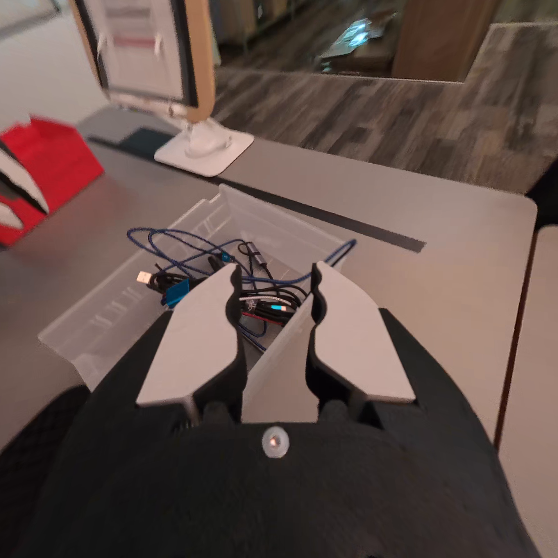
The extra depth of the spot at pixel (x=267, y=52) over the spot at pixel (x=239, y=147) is 243.0 cm.
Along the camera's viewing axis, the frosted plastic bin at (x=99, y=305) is 27.9 cm out.
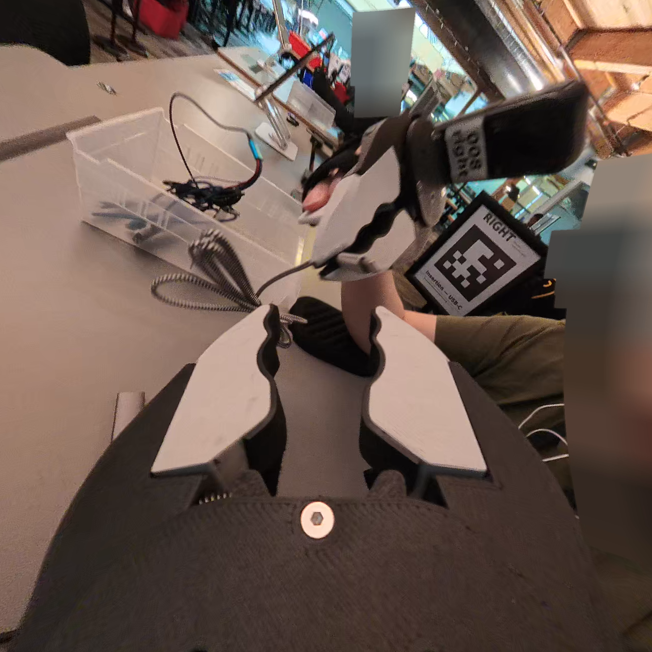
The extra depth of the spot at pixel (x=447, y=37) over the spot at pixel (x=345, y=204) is 467.5 cm.
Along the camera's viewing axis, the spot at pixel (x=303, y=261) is 59.1 cm out.
